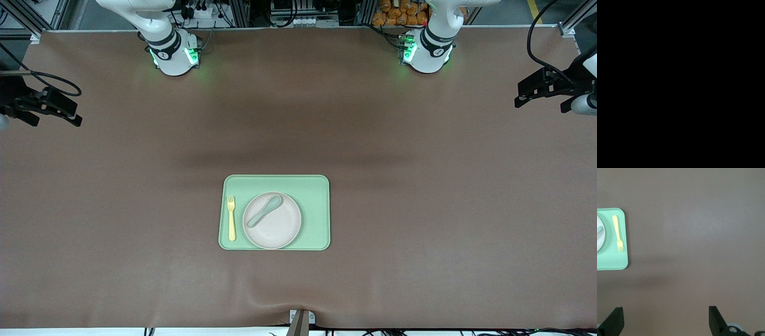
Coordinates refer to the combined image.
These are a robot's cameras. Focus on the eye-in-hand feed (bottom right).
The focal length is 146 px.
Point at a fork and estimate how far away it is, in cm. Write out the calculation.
Position in the image: (617, 233)
Edge pixels: (614, 214), (621, 252)
Size in the image = √((621 − 614)² + (252 − 214)²) = 39 px
True size ≈ 16.1 cm
Depth = focal length × true size / size in the image = 146 × 16.1 / 39 = 60.3 cm
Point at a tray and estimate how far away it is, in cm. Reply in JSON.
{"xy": [600, 260], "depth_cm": 64.5}
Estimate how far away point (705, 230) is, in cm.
61.7
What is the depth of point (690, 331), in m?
0.673
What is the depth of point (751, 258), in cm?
62.3
